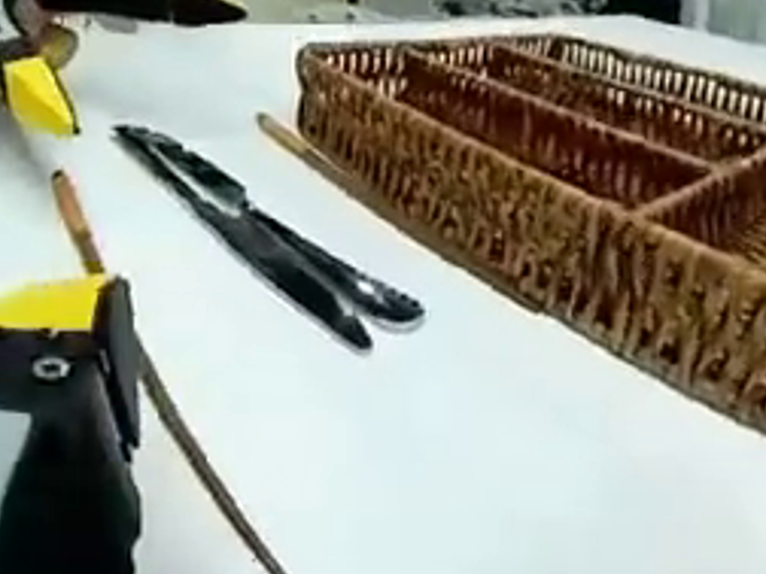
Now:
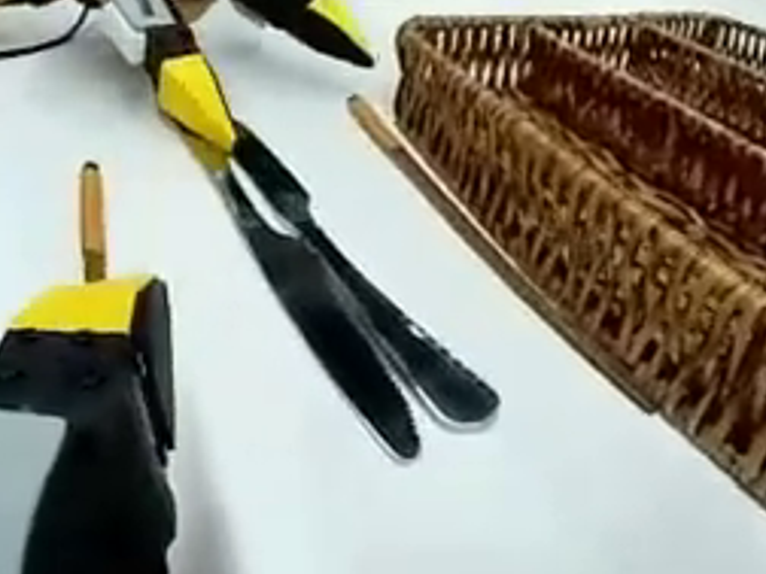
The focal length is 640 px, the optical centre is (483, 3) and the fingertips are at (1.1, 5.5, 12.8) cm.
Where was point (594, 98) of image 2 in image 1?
[462, 100]
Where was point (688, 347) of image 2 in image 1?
[554, 254]
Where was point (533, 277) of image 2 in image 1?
[429, 230]
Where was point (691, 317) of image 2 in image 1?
[556, 233]
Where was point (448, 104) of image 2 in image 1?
[347, 109]
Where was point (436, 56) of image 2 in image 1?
[333, 72]
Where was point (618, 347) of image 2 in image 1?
[504, 269]
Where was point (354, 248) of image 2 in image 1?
[288, 221]
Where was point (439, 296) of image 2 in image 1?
[363, 245]
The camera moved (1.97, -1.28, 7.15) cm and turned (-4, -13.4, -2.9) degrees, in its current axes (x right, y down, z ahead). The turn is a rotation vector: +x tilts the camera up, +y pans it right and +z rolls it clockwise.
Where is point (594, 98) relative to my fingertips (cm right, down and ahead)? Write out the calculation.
Match in image 1: (462, 100)
Lens distortion: small
Without the rotation = (462, 100) rotated by (4, 13.4, 2.9) degrees = (609, 59)
Shift in y = 59 - 98 = -39 px
Pixels from centre = 59 - 3 = 56 px
Depth = (focal length * move down - pixels from centre * move ahead) / shift = (640 * (-1.28) - 56 * 7.15) / (-39) = (-819.2 - 400.4) / (-39) = -1219.6 / (-39) = 31.3 cm
Right of the camera ~ 5.5 cm
Down from the camera ~ 4.8 cm
From the fingertips = (right, down, depth) - fingertips = (5.5, 4.8, 31.3) - (1.1, 5.5, 12.8) = (4.4, -0.7, 18.5) cm
Between the fingers? no
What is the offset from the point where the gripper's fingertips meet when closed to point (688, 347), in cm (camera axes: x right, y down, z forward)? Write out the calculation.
Match in image 1: (554, 254)
Lens distortion: too large to triangulate
Depth by eye ~ 14.6 cm
Right of the camera ~ 5.4 cm
Down from the camera ~ 9.2 cm
From the fingertips = (right, down, depth) - fingertips = (5.4, 9.2, 14.6) - (1.1, 5.5, 12.8) = (4.3, 3.7, 1.8) cm
Between the fingers? no
